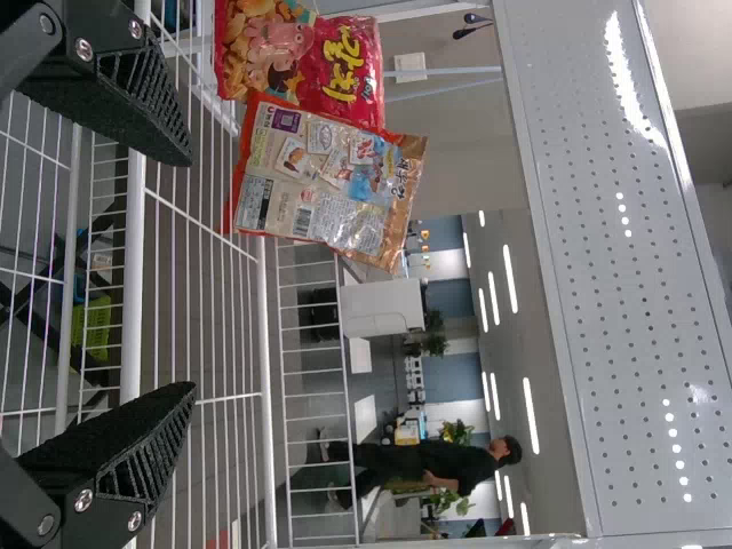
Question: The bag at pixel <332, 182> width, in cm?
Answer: 14.3

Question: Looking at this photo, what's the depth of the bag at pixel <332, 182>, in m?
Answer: 0.510

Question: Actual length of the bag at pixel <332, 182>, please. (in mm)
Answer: 203

